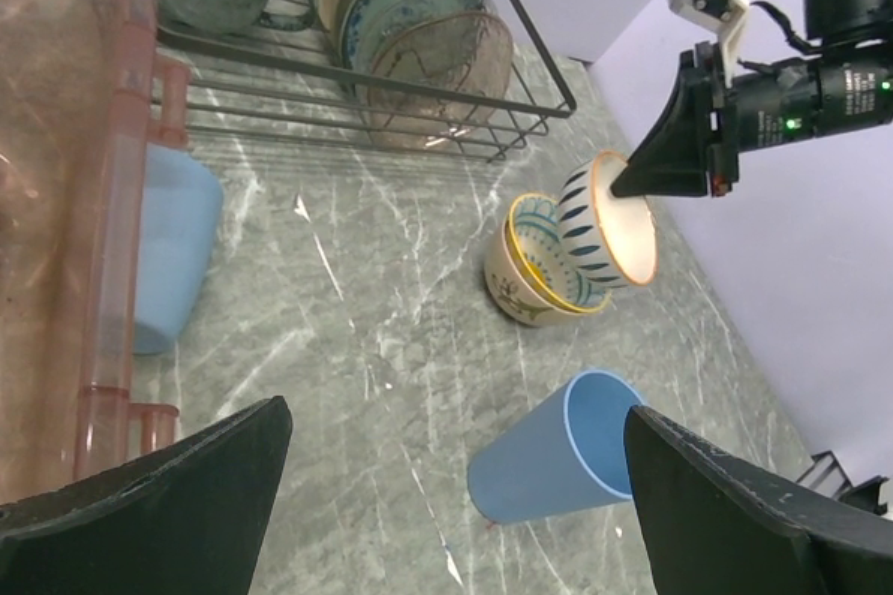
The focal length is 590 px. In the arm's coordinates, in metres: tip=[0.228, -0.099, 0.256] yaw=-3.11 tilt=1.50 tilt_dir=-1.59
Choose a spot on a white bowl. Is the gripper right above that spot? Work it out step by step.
White bowl: pixel (588, 230)
Spot straight below the gripper: (216, 588)
Gap right in the picture ~ 0.171 m
Gap up in the picture ~ 0.250 m
Picture right, in the arm's axes = (cos(yaw), sin(yaw)) = (cos(-3.11), sin(-3.11)) = (-1.000, -0.032)
Picture up, in the arm's axes = (-sin(yaw), cos(yaw)) = (0.032, -1.000)
Move = gap right * picture right + gap up * picture up = 0.171 * (-1.000, -0.032) + 0.250 * (0.032, -1.000) = (-0.163, -0.255) m
Target = tip + move = (0.228, -0.099) + (-0.163, -0.255) = (0.065, -0.354) m
Distance to move = sqrt((-0.163)**2 + (-0.255)**2) = 0.303 m
Lined up (within 0.02 m)? 0.303 >= 0.02, so no
